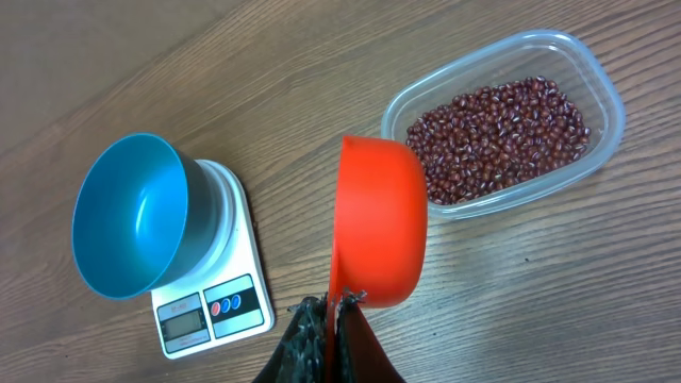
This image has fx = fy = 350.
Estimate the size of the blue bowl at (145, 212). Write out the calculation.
Actual span ≈ 16.5 cm
Opposite edges: (93, 290), (186, 156)
Span in pixels = sqrt((186 - 93)^2 + (290 - 156)^2) = 163 px
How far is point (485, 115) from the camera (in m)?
0.29
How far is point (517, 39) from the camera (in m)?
0.26
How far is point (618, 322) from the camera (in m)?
0.26
